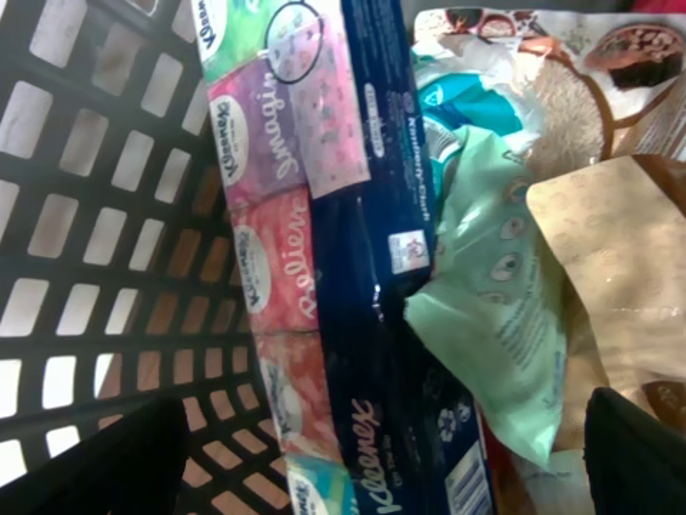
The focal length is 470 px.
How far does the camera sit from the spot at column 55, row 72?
About 16.8 cm.
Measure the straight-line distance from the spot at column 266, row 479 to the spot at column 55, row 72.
About 20.3 cm.
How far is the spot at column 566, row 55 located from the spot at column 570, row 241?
About 14.1 cm.
